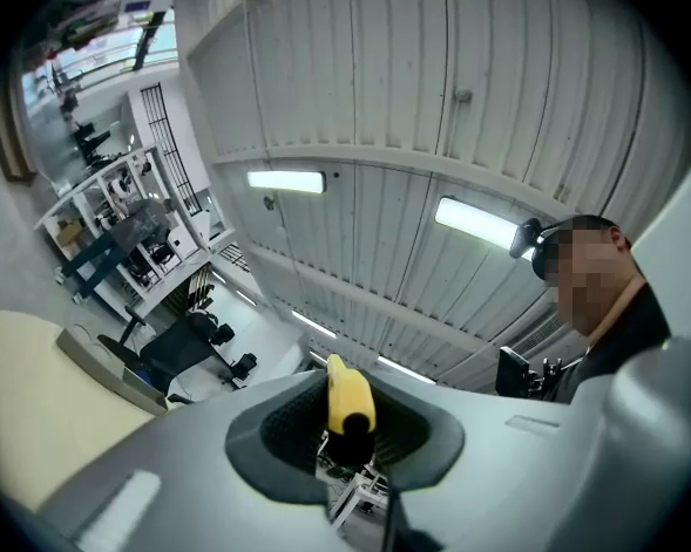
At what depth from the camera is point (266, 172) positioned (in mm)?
1708

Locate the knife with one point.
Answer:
(347, 396)

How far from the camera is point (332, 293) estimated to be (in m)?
3.363

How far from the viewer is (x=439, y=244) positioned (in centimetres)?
168.9

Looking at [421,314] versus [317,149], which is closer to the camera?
[317,149]

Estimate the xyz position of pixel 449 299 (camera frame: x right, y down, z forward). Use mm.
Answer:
(1302, 285, 2028)

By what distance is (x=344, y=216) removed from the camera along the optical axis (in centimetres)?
207.8

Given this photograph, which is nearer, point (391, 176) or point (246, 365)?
point (391, 176)

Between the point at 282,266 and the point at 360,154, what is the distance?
8.457 feet

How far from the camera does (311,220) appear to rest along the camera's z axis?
7.873 feet

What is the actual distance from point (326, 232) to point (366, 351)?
10.247 feet

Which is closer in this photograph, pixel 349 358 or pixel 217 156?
pixel 217 156

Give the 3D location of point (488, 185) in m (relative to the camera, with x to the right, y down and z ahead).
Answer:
(1.014, -0.646, 0.995)

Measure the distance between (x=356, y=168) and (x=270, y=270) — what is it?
3.312 metres

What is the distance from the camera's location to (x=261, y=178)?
180.8cm

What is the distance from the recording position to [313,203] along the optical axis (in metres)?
2.176

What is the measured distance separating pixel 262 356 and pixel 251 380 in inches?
32.40

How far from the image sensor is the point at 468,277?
1711 millimetres
